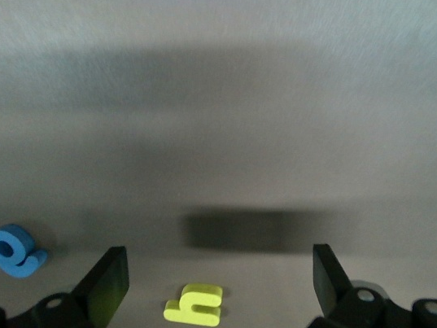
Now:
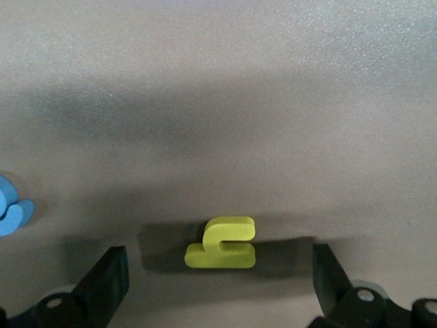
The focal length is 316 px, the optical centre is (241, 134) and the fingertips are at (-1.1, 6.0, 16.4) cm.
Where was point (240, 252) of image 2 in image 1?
[208, 314]
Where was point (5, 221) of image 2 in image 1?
[24, 267]
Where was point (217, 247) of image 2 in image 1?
[190, 309]
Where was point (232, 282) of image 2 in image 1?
out of view
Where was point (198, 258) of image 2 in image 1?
[174, 314]
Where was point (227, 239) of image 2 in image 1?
[198, 304]
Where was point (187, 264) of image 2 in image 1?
[165, 318]
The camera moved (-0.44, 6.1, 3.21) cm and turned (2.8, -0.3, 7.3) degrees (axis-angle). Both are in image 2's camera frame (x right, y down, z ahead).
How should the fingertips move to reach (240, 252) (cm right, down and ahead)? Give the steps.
Same point in image 1: (208, 314)
Lens distortion: small
With the camera's turn undone = (208, 314) rotated by (-2.8, 0.3, -7.3) degrees = (234, 338)
Parallax in y = 338 - 252 = 86 px
Pixels from centre = 338 - 134 = 204 px
Depth = (focal length * move down - pixels from centre * move ahead) / parallax = (316 * 6.1 - 204 * 3.21) / 86 = (1927.6 - 654.84) / 86 = 1272.76 / 86 = 14.8 cm
Right of the camera = (x - centre x) * depth / focal length = (240 - 241) * 14.8 / 316 = 0.0 cm
Down from the camera = (y - centre y) * depth / focal length = (252 - 134) * 14.8 / 316 = 5.5 cm
Offset = (right, down, depth) - fingertips = (0.0, 5.5, 14.8) - (-1.1, 6.0, 16.4) = (1.1, -0.5, -1.6) cm
Between the fingers? yes
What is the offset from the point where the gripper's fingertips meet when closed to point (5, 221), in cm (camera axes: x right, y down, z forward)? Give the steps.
Same point in image 1: (24, 267)
Lens distortion: small
With the camera's turn undone = (24, 267) rotated by (-2.8, 0.3, -7.3) degrees = (41, 312)
Parallax in y = 312 - 221 = 91 px
Pixels from centre = 312 - 134 = 178 px
Depth = (focal length * move down - pixels from centre * move ahead) / parallax = (316 * 6.1 - 178 * 3.21) / 91 = (1927.6 - 571.38) / 91 = 1356.22 / 91 = 14.9 cm
Right of the camera: about -11.3 cm
Down from the camera: about 4.2 cm
Offset = (right, down, depth) - fingertips = (-11.3, 4.2, 14.9) - (-1.1, 6.0, 16.4) = (-10.2, -1.8, -1.5) cm
Between the fingers? no
